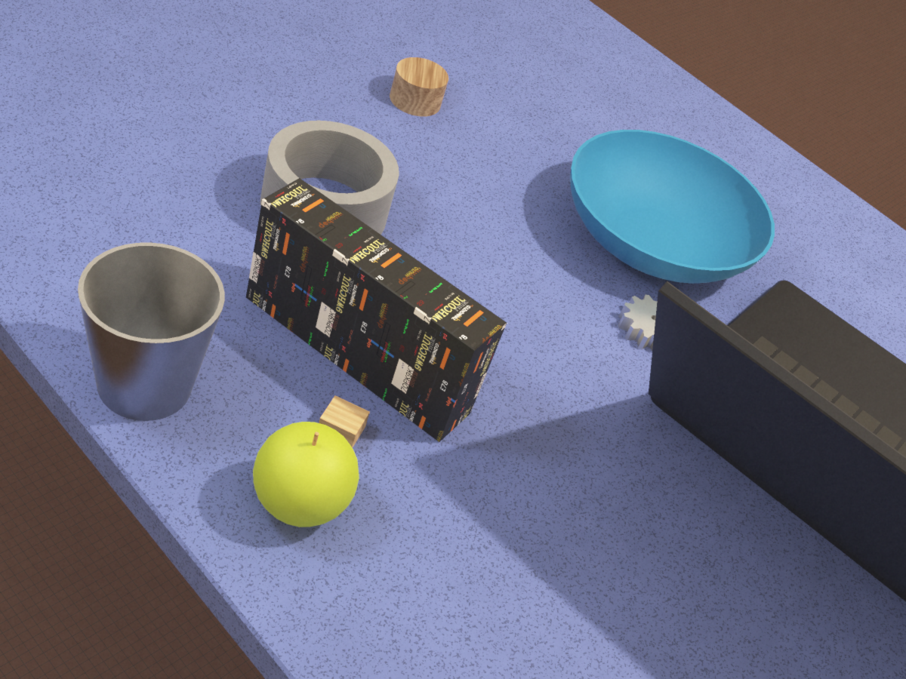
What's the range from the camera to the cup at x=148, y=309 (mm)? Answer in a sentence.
The cup at x=148, y=309 sits about 727 millimeters away.
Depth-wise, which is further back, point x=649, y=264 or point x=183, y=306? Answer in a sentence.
It's point x=649, y=264.
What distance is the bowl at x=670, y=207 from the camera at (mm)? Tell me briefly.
1008 millimeters from the camera.
